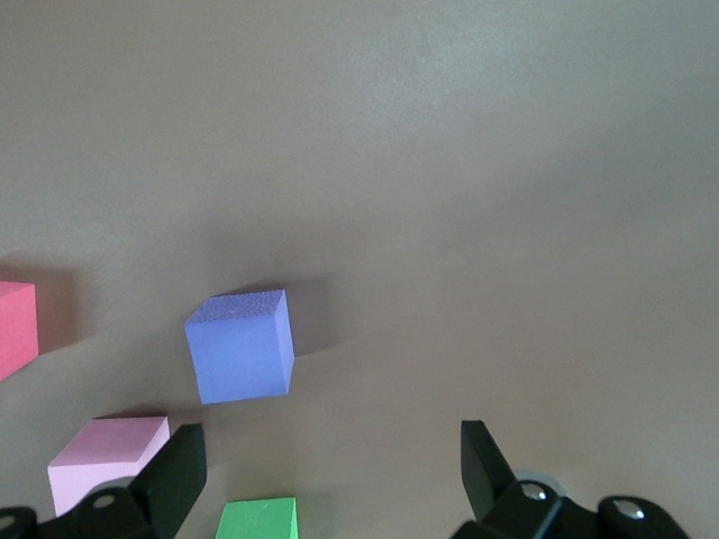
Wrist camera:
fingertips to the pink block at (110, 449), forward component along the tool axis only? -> around 0.146 m
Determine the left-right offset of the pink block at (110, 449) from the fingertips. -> left 0.173 m
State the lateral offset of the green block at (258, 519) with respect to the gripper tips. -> left 0.075 m
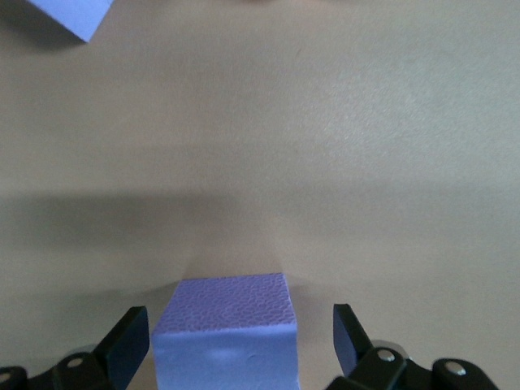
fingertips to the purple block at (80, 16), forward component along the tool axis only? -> around 0.006 m
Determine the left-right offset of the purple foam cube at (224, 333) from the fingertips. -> left 0.004 m
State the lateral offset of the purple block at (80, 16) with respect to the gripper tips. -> left 0.078 m
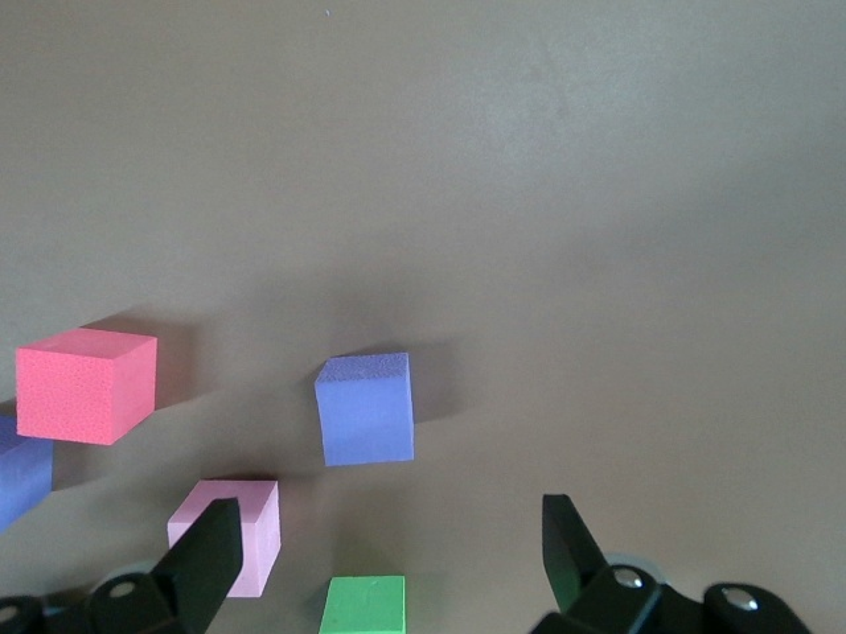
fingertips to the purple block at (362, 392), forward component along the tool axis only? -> around 0.171 m
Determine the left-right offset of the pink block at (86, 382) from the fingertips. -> left 0.206 m
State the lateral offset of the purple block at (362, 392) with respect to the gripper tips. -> left 0.029 m
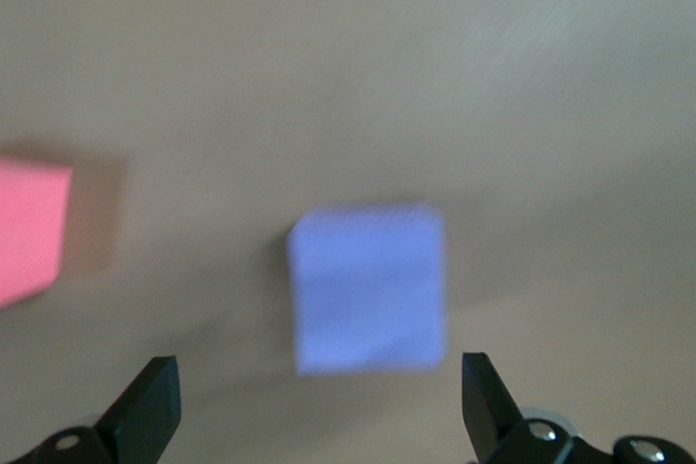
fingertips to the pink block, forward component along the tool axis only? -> around 0.059 m
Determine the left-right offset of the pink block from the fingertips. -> left 0.144 m
